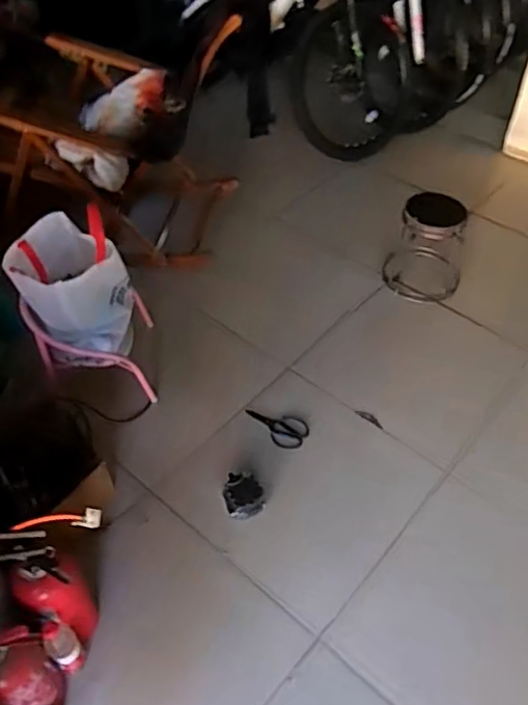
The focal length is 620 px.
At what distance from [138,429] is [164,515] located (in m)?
0.309

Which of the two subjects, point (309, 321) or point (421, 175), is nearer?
point (309, 321)

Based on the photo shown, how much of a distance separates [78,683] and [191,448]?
650 mm

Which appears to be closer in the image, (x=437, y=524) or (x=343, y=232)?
(x=437, y=524)

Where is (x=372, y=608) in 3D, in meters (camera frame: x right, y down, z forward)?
(0.262, 0.615, 1.476)

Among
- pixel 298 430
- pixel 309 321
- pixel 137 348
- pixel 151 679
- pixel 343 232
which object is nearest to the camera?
pixel 151 679

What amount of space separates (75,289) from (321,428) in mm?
795

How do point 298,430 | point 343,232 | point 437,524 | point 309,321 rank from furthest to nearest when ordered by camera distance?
1. point 343,232
2. point 309,321
3. point 298,430
4. point 437,524

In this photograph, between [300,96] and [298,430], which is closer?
[298,430]

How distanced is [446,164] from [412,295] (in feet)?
2.755

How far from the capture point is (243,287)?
2.290 metres

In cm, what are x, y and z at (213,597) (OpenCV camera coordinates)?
(-12.3, 59.5, 150.2)

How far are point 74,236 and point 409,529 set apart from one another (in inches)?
48.32

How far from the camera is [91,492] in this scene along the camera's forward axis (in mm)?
1555

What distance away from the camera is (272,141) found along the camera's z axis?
2.739m

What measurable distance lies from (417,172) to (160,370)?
150.0cm

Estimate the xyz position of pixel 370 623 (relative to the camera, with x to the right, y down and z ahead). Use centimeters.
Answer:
(25.4, 64.3, 145.8)

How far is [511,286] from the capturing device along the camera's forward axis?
7.634 feet

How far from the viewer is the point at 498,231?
94.78 inches

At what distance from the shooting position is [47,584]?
1224 millimetres

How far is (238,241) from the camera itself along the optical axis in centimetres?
237.4

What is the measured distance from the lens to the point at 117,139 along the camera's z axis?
2080mm

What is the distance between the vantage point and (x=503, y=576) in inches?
55.68
